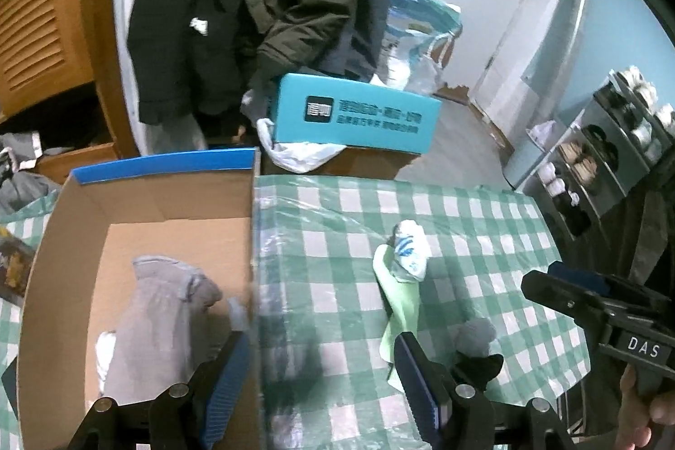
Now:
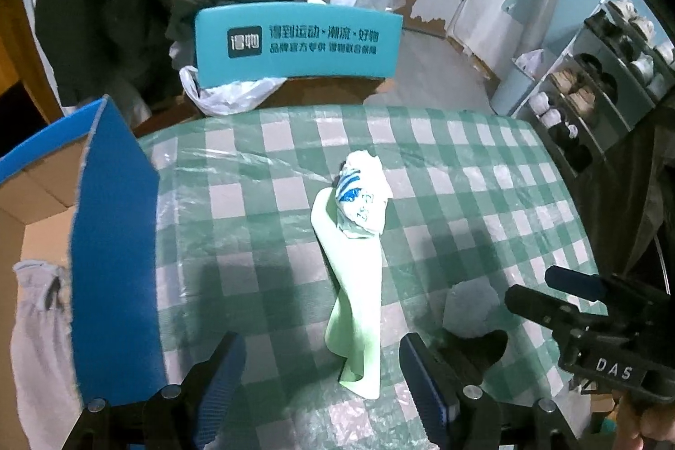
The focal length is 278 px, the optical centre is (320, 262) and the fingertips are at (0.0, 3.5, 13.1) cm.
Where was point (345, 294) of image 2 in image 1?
[395, 320]
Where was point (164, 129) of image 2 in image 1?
[262, 176]
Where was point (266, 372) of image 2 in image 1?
[339, 369]
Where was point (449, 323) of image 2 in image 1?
[461, 347]
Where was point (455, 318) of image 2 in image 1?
[466, 344]
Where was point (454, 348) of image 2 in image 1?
[464, 364]
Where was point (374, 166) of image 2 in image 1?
[419, 232]
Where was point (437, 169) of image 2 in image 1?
[458, 237]
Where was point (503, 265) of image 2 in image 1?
[502, 310]
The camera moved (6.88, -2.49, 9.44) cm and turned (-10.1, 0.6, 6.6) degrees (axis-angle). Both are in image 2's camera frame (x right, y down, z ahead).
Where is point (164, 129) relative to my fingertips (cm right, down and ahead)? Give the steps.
Match in image 1: (262, 176)
Lens distortion: too large to triangulate
Depth by eye ~ 23.9 cm
Right of the camera ~ -16.8 cm
Down from the camera ~ -14.3 cm
From the fingertips = (right, down, depth) - fingertips = (-16.8, -14.3, 23.9) - (0.0, 3.5, 13.1) = (-16.8, -17.8, 10.8) cm
Would the fingertips close on that exact spot? no
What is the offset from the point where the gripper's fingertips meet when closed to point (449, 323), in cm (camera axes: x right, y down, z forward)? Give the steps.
Match in image 1: (461, 347)
Lens distortion: too large to triangulate
Depth by eye ~ 23.5 cm
Right of the camera ~ 12.0 cm
Down from the camera ~ 5.6 cm
From the fingertips = (right, down, depth) - fingertips = (12.0, 5.6, 23.5) - (0.0, 3.5, 13.1) = (12.0, 2.1, 10.4) cm
Would the fingertips close on that exact spot? no
